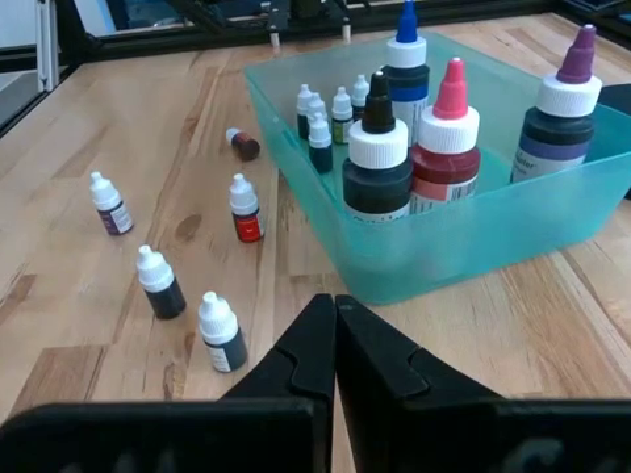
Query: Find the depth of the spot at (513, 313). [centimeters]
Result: 23.4 centimeters
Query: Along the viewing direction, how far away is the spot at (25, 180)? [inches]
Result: 15.1 inches
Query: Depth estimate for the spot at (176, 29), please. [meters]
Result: 0.661 meters
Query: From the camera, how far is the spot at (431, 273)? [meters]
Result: 0.234 meters
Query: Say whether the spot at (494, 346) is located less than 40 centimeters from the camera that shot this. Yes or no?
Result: yes
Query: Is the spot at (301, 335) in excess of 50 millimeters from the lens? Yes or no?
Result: yes
